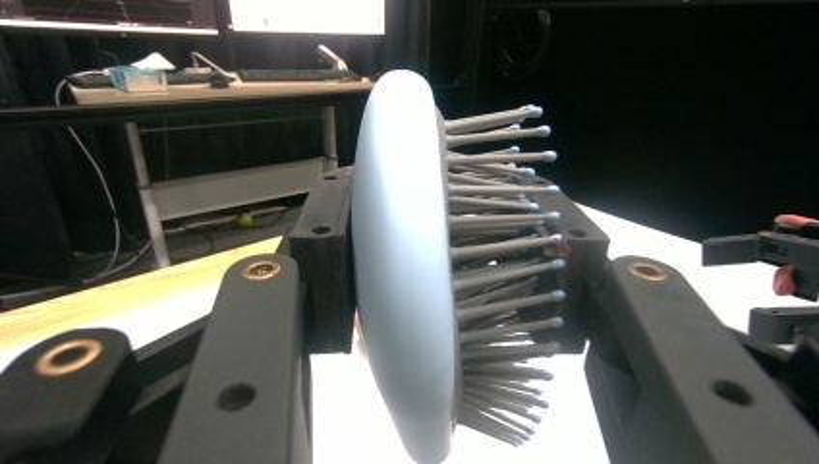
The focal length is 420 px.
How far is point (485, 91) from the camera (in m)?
1.560
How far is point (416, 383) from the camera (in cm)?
7.6
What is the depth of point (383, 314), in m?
0.076
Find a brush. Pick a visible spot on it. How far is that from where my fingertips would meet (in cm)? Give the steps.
Where the fingertips would meet: at (428, 214), depth ≈ 10.8 cm
Brush: at (470, 234), depth ≈ 9.5 cm
Forward = object depth - fingertip depth = 9.5 - 10.8 = -1.3 cm
Right of the fingertips ≈ 0.9 cm
Down from the fingertips ≈ 0.5 cm
Distance = √(forward² + right² + down²) = √((-1.3)² + 0.9² + 0.5²) = 1.7 cm
